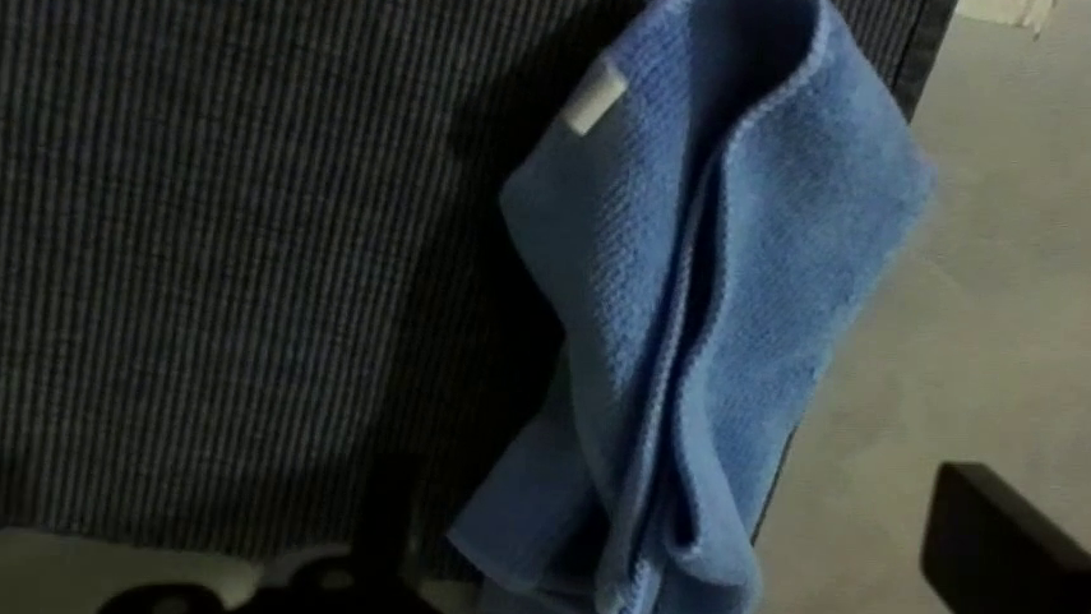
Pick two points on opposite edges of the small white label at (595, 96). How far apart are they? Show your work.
Physical span ≈ 1.5 cm
Edge pixels: (568, 125), (619, 72)
Span in the image = √((619 − 568)² + (125 − 72)²) = 74 px
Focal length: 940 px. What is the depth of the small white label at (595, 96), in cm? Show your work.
Distance = focal length × physical span ÷ span in the image = 940 × 1.5 ÷ 74 = 19.1 cm
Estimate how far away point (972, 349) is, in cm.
28.1
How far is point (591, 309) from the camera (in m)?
0.193
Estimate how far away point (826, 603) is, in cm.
30.3
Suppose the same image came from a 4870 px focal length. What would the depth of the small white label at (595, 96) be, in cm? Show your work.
Distance = focal length × physical span ÷ span in the image = 4870 × 1.5 ÷ 74 = 98.7 cm
